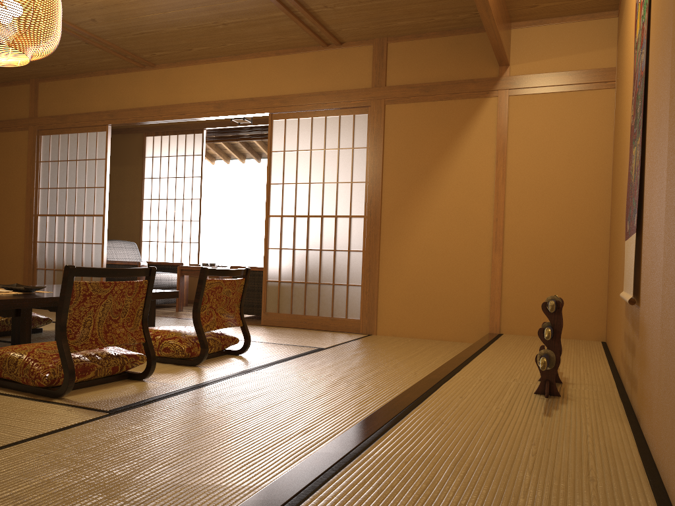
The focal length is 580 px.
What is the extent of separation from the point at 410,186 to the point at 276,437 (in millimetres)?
3211

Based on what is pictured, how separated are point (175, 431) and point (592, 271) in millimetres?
3376

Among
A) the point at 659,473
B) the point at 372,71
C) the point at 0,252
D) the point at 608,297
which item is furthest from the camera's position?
the point at 0,252

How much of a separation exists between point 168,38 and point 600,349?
4277 mm

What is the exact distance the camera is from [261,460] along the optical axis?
68.3 inches

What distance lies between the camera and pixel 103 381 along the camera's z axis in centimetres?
267

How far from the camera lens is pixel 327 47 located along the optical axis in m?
5.10

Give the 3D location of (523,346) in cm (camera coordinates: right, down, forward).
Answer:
(121, 53, 379)

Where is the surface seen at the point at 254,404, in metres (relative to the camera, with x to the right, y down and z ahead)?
(-0.34, 0.58, 2.41)

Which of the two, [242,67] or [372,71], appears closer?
[372,71]

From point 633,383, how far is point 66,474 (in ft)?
6.45

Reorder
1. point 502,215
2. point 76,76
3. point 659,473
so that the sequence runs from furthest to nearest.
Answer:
point 76,76
point 502,215
point 659,473

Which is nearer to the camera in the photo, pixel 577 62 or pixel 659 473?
pixel 659 473

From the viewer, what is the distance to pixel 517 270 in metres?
4.49

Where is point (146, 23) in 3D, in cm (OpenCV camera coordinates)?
(-156, -198, 479)

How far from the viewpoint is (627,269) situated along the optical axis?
2.47m

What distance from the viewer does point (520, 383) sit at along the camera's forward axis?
8.42 feet

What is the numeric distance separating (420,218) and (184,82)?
2734 mm

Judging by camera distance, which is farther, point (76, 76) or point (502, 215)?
point (76, 76)

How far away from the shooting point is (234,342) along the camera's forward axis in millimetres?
3651

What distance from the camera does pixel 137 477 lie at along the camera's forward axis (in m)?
1.57

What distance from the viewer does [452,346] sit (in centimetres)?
440

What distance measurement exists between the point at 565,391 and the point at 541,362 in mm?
488
